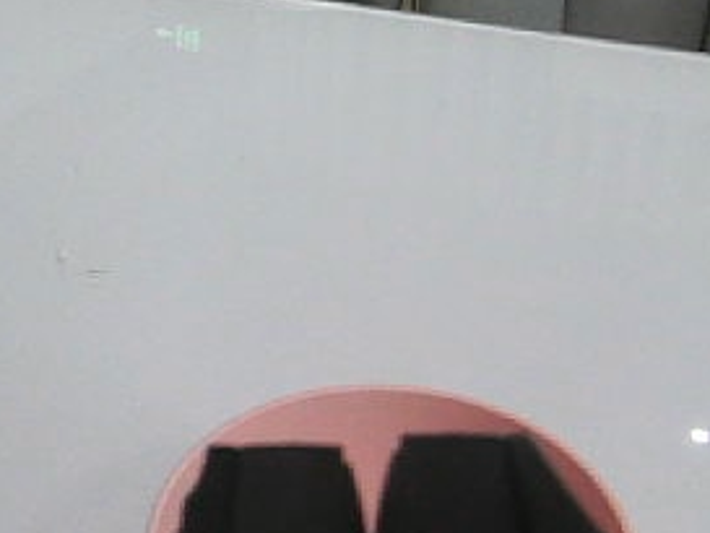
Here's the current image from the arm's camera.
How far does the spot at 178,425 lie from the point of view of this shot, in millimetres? 495 mm, roughly.
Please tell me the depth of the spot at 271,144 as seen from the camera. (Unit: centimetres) I'd estimate 70.9 cm.
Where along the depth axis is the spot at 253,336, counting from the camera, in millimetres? About 549 mm from the camera.
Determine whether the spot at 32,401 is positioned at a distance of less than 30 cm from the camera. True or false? False.
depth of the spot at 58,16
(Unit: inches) Estimated at 34.2 in.
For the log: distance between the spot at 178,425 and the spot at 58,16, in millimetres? The distance is about 460 mm.
